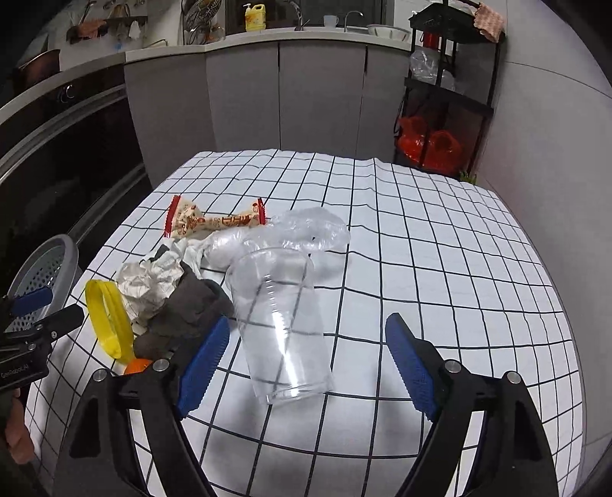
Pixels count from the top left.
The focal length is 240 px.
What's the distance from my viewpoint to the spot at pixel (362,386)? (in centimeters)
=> 15.6 cm
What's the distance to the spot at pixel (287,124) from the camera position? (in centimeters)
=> 94.6 cm
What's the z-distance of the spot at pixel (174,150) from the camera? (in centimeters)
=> 75.7 cm
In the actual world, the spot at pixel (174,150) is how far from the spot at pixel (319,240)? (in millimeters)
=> 884 mm
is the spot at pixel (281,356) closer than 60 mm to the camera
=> no
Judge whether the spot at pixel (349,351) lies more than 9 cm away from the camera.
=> yes
